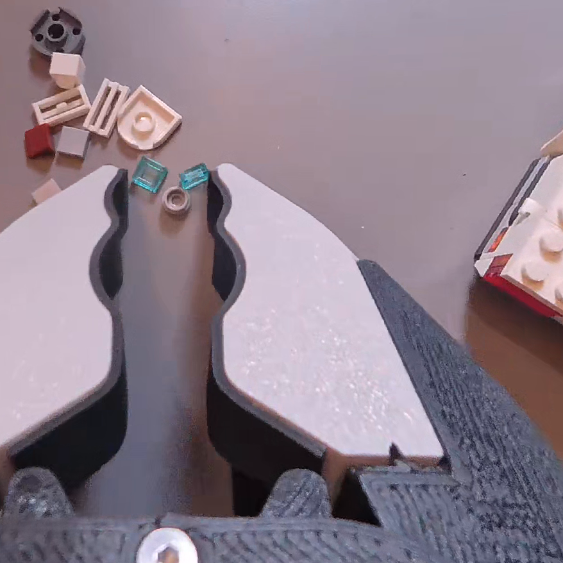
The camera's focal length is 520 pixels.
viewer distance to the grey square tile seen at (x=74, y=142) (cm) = 14
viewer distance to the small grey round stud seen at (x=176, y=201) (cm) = 14
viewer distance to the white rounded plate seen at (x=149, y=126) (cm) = 14
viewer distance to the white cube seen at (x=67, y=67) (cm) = 13
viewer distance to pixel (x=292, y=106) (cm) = 15
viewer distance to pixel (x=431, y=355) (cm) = 9
